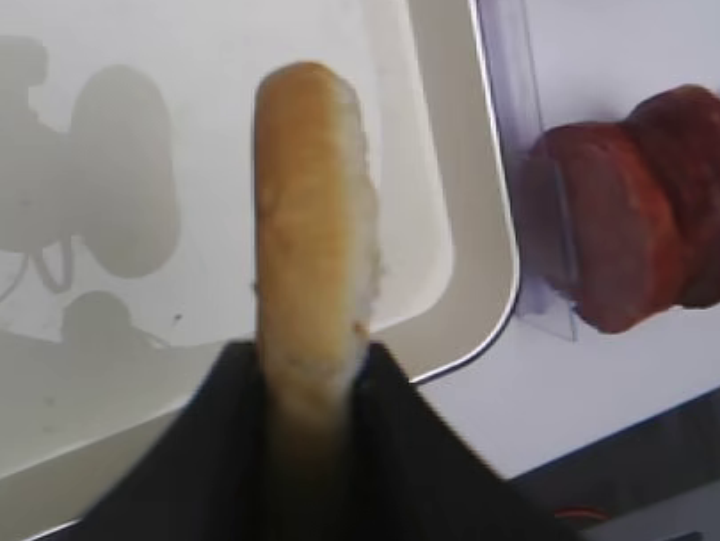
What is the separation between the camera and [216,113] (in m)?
0.247

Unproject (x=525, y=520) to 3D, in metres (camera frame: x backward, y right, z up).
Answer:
(-0.076, 0.014, -0.021)

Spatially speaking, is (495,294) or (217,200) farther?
(495,294)

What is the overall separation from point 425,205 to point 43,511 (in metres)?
0.144

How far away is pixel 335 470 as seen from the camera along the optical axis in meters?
0.108

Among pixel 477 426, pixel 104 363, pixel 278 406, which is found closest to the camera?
pixel 278 406

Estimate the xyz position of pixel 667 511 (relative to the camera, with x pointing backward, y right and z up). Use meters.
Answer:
(-0.420, 0.139, -0.109)

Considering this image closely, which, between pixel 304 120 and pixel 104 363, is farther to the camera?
pixel 104 363

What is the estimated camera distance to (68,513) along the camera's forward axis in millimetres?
236

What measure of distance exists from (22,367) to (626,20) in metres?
0.222

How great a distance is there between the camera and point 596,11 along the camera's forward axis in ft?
0.950

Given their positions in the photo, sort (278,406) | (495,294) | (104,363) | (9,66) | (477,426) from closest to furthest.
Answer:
(278,406) → (9,66) → (104,363) → (495,294) → (477,426)

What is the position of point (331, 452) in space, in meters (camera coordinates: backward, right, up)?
(-0.107, -0.004, -0.022)

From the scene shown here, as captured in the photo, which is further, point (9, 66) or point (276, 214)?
point (9, 66)

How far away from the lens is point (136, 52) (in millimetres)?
235

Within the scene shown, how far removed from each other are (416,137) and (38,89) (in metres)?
0.115

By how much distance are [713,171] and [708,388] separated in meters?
0.124

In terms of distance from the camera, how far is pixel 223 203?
0.255 metres

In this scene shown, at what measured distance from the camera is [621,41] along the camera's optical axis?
296mm

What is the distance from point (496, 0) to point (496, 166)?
0.048 meters

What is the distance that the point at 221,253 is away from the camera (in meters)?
0.258

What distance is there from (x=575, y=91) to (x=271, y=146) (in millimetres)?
203

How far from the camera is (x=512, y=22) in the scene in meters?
0.248
